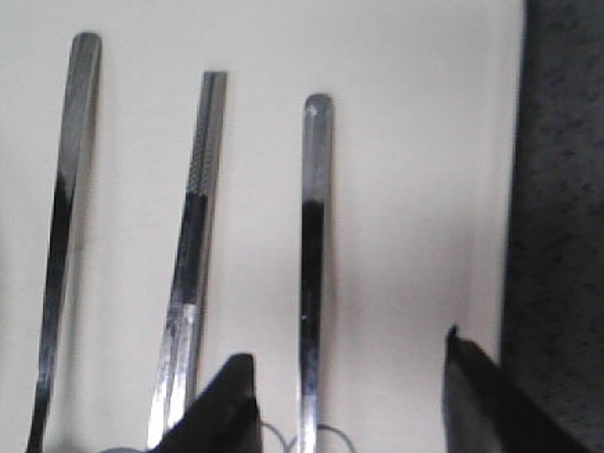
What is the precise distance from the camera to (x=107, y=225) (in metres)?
0.232

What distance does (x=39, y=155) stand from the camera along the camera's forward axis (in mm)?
238

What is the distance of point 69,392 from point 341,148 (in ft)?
0.394

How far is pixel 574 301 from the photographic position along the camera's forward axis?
20.4 centimetres

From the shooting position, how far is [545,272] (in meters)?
0.206

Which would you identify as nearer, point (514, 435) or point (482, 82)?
point (514, 435)

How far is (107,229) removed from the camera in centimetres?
23.2

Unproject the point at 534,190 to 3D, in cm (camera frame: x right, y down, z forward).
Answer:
(7.2, -1.1, 20.8)

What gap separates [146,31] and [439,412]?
15.6 cm

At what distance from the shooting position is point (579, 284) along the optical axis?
0.670 ft

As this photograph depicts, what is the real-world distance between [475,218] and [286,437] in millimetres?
91

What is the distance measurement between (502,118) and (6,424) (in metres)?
0.189

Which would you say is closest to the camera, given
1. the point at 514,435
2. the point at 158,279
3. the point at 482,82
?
the point at 514,435

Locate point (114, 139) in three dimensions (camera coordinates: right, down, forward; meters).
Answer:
(-0.063, -0.029, 0.233)

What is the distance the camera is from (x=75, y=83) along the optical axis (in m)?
0.234

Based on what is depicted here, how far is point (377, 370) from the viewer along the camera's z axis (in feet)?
0.700

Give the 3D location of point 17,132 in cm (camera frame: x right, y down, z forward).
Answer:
(-9.7, -3.2, 23.9)

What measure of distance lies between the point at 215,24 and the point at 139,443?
0.457 ft

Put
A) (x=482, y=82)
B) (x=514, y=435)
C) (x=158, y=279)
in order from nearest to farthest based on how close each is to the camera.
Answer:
1. (x=514, y=435)
2. (x=482, y=82)
3. (x=158, y=279)

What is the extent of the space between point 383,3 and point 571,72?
0.207ft

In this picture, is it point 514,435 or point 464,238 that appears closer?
point 514,435

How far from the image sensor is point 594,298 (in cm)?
20.3
